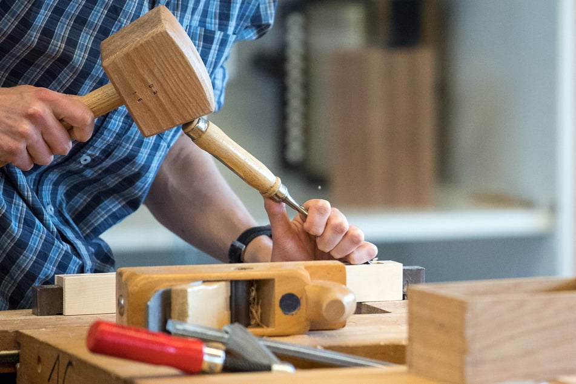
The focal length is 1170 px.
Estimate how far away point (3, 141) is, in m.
1.110
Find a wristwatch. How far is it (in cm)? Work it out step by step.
Pixel: (245, 241)
Edges: (228, 258), (269, 225)
Span in the image = √((269 - 228)² + (258 - 225)²) = 53 px
Actual span ≈ 6.2 cm
Distance = focal length · actual span / span in the image = 1170 · 6.2 / 53 = 136.9 cm
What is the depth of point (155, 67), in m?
1.055
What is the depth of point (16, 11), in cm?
120.3
